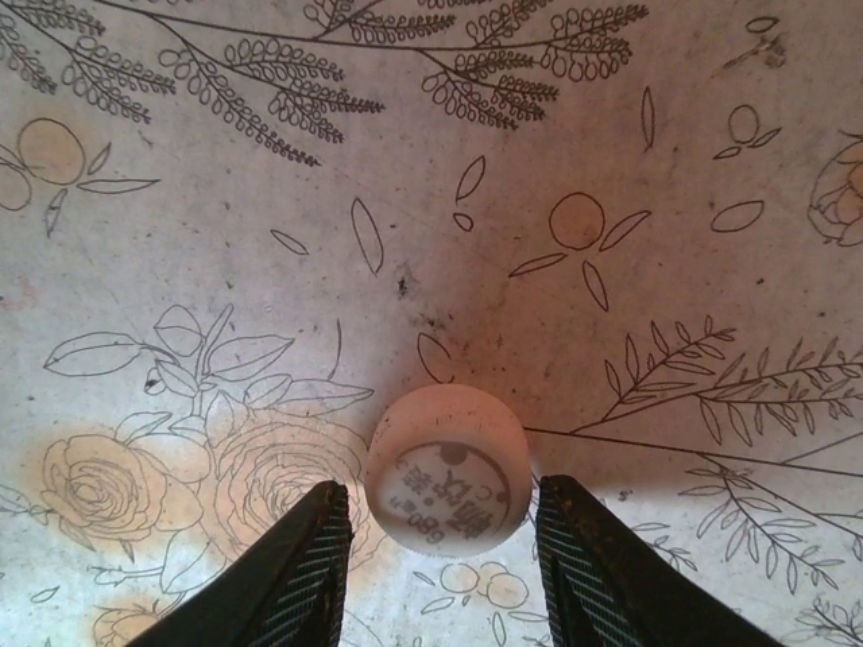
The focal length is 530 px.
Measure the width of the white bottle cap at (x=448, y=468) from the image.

Something like 2.8 cm.

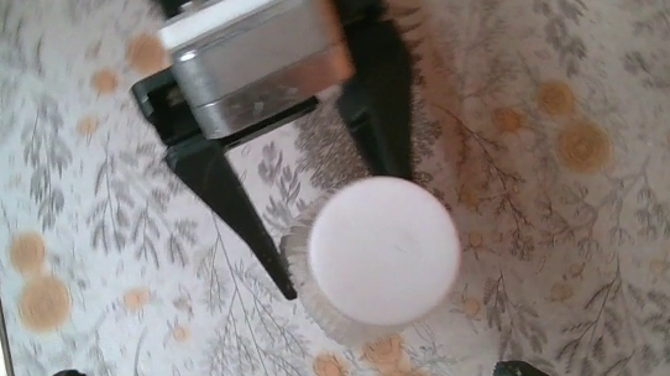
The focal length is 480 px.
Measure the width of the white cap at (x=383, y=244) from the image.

Something like 3.8 cm.

